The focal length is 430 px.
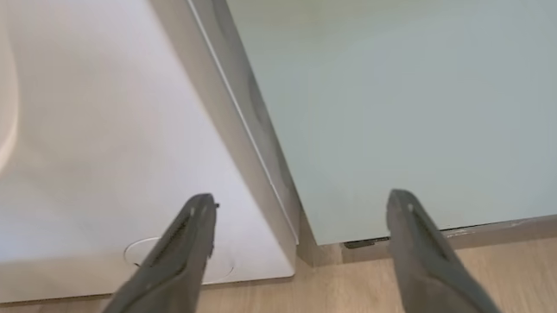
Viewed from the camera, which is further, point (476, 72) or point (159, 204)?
point (159, 204)

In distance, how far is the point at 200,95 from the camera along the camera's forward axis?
26.7 cm

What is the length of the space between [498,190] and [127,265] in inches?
14.77

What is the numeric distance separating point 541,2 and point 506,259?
32.9 centimetres

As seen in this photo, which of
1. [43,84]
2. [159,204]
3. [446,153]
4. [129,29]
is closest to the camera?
[129,29]

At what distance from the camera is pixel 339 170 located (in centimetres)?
33.1

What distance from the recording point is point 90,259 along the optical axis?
453 mm

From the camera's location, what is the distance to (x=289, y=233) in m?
0.45

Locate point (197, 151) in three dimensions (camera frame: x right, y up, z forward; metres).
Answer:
(-0.058, 0.003, 0.308)

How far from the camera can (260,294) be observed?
502 mm

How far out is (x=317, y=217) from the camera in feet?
1.26

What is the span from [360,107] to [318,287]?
0.28 m

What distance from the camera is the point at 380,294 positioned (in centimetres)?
46.7

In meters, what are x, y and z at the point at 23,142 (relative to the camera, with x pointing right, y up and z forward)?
(-0.181, 0.011, 0.305)

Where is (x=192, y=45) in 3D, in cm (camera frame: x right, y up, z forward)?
(-5.0, 6.6, 24.8)

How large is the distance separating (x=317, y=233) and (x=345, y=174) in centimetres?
9.3

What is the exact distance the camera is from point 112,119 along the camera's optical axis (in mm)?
283

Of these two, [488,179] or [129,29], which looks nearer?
[129,29]

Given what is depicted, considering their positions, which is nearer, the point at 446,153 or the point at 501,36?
the point at 501,36

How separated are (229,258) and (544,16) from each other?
34.6cm

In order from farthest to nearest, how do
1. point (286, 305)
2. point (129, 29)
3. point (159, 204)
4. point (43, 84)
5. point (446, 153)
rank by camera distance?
point (286, 305) → point (159, 204) → point (446, 153) → point (43, 84) → point (129, 29)

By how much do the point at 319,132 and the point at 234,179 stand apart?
3.16 inches

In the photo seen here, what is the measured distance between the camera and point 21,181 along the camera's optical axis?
344 millimetres
